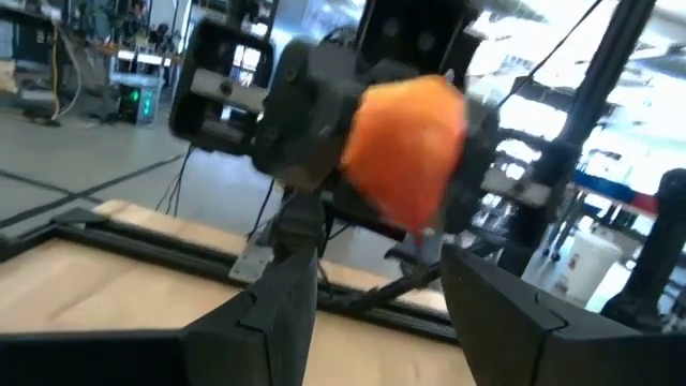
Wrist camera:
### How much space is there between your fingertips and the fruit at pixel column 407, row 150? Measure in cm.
4.4 centimetres

